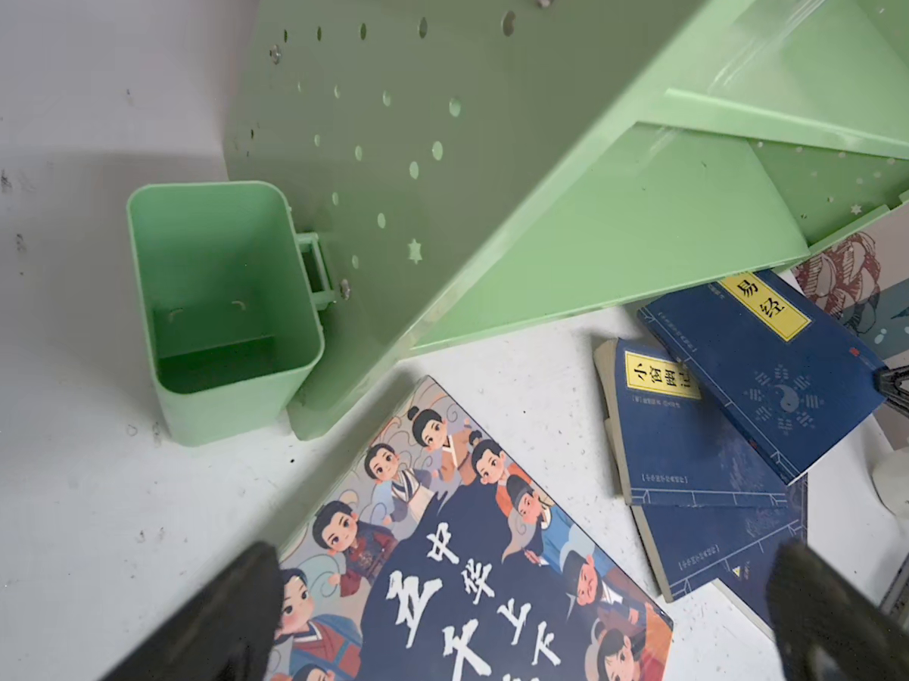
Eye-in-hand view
Question: Need the left-right offset of the yellow label at x=781, y=325 wrt the fingertips. Report lengths in centimetres. Just the number. Use signs: + is right.
Answer: 24.1

Question: fingertips to the cartoon book at x=463, y=618, forward component along the gripper's axis only (centimetres)? Just the number.
Answer: 10.9

Question: Is the cartoon book at x=463, y=618 rightward of where the gripper currently is?
Answer: Nope.

Question: Along the direction of approach, how far does the yellow label at x=781, y=325 lie ahead of the tips (centimetres)? Just the number.
Answer: 33.4

